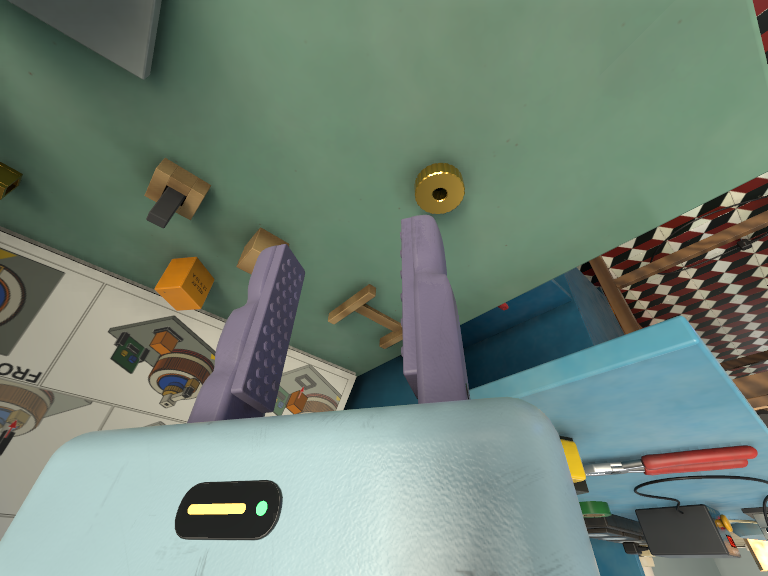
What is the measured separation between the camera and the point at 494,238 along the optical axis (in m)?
0.246

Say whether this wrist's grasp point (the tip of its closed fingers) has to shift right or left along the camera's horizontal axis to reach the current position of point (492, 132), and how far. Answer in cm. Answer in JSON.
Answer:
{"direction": "right", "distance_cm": 5.3}

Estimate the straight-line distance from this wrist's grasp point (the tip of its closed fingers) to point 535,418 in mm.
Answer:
77

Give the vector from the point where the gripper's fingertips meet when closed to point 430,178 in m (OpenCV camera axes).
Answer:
(0.020, -0.046, 0.080)

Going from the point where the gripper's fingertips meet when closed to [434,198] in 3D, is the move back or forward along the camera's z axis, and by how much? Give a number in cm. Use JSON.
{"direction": "forward", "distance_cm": 9.2}

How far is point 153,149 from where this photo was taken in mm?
201

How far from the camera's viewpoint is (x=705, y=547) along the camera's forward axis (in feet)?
1.979

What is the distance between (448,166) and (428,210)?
0.095ft

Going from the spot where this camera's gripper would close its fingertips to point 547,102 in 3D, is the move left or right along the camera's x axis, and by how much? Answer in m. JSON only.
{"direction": "right", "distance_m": 0.077}

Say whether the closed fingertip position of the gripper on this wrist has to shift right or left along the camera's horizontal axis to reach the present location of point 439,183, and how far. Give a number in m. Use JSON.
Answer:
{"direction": "right", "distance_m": 0.026}

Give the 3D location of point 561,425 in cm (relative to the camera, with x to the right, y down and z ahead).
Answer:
(17.5, 13.5, 33.6)

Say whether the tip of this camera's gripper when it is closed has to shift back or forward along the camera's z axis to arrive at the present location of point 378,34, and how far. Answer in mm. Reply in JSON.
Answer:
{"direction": "forward", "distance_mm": 37}

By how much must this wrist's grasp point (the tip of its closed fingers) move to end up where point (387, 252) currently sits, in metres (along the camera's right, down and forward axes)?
(-0.004, -0.009, 0.142)

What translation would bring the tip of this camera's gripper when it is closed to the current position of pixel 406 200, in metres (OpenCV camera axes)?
(0.008, -0.040, 0.106)

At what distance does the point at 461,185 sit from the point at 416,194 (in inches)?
1.06

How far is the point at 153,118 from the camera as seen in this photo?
18.7 cm

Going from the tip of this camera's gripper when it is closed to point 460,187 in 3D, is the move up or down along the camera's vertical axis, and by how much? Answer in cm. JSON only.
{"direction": "up", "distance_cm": 4.2}

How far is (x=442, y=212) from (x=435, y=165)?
1.17 inches

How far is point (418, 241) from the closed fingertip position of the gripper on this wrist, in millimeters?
17

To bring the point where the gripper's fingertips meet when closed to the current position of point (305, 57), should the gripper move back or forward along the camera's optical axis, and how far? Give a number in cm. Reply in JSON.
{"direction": "forward", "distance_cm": 4.5}
